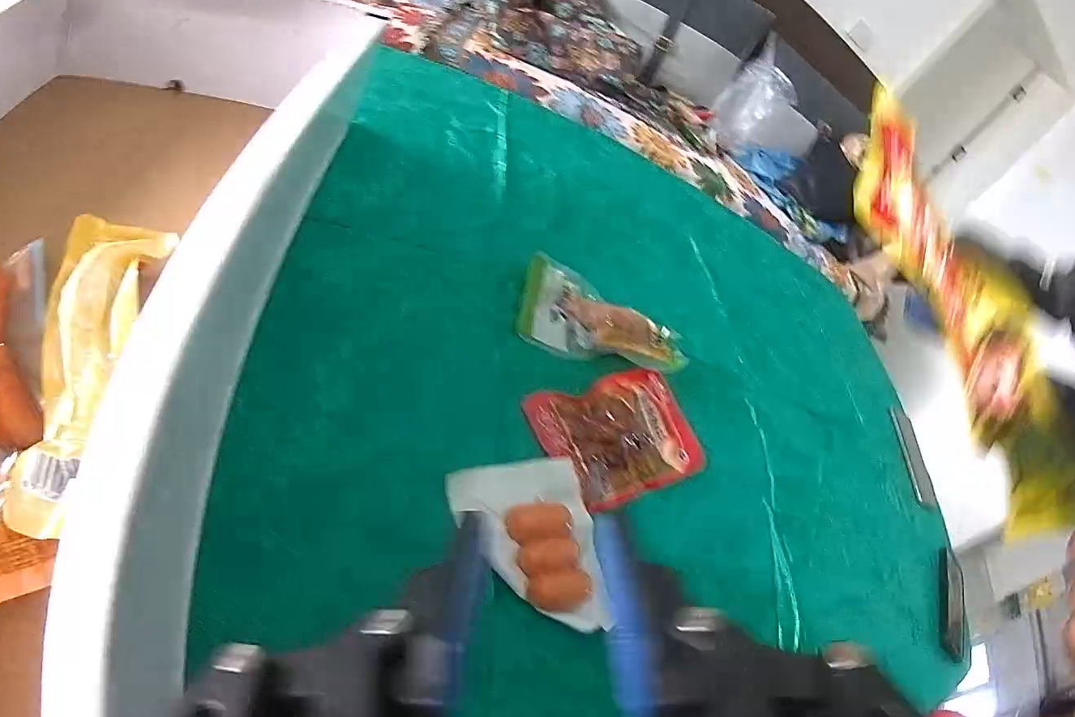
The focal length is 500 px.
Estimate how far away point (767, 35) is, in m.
1.091
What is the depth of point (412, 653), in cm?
6.8
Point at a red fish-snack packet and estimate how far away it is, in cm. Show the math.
Location: (630, 442)
Edges: (594, 384), (639, 494)
Apparent span = √((639 − 594)² + (494 − 384)²) = 119 px
Physical span ≈ 7.5 cm
Depth = focal length × physical span ÷ apparent span = 500 × 7.5 ÷ 119 = 31.5 cm
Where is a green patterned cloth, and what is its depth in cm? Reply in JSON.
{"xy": [387, 376], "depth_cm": 25.1}
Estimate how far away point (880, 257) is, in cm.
118.8
